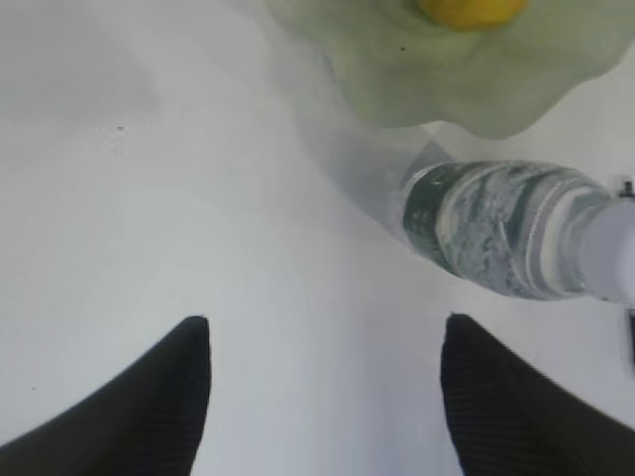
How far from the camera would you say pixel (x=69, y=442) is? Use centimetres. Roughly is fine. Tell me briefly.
7 centimeters, roughly.

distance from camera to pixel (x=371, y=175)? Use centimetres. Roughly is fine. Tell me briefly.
Around 30 centimeters.

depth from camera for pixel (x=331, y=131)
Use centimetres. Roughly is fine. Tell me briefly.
Roughly 30 centimeters.

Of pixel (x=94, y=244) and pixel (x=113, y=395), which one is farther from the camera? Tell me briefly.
Farther: pixel (x=94, y=244)

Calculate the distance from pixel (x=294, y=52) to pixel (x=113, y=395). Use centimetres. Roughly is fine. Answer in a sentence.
It comes to 25 centimeters.

